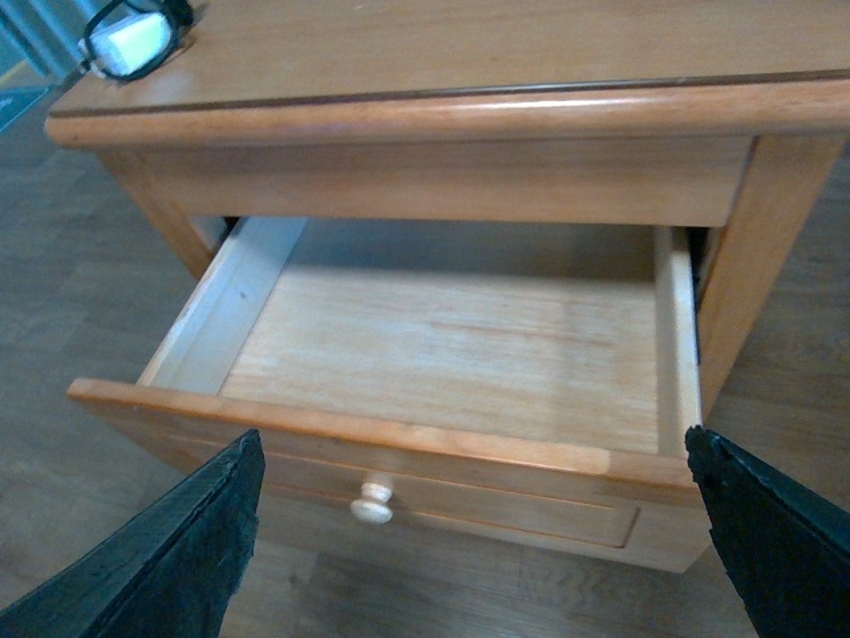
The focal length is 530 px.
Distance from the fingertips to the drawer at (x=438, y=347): thirty-two centimetres.
